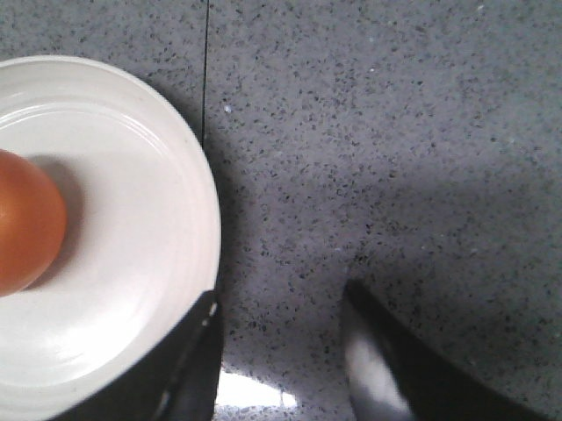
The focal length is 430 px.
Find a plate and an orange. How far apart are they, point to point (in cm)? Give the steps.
Plate: at (150, 220), depth ≈ 23.1 cm
Orange: at (26, 231), depth ≈ 19.3 cm
Offset in the image plane ≈ 4.4 cm
Depth offset = 23.1 - 19.3 = 3.8 cm
Total distance = √(offset in the image plane² + depth offset²) = √(4.4² + 3.8²) = 5.8 cm
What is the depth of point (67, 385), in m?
0.212
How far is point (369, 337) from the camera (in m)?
0.087
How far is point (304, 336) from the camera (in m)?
0.213
